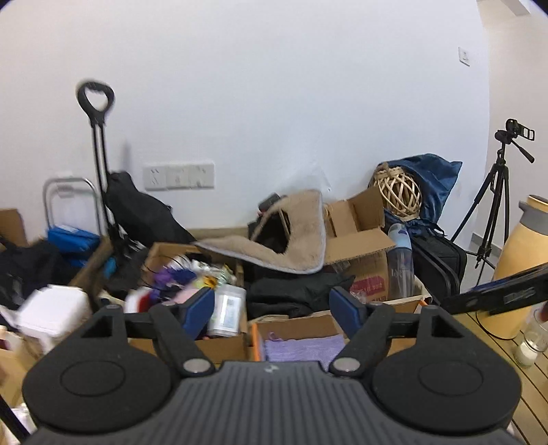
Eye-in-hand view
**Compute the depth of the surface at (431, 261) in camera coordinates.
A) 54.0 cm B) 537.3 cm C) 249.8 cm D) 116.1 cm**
A)

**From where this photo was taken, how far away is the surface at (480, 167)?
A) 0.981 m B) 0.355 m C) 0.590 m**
A)

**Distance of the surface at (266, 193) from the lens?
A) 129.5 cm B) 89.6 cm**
B)

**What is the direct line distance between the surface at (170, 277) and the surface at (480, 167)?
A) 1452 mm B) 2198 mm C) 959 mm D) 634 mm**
A)

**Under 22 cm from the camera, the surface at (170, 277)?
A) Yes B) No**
B)

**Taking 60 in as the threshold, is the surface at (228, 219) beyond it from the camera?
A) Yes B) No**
B)

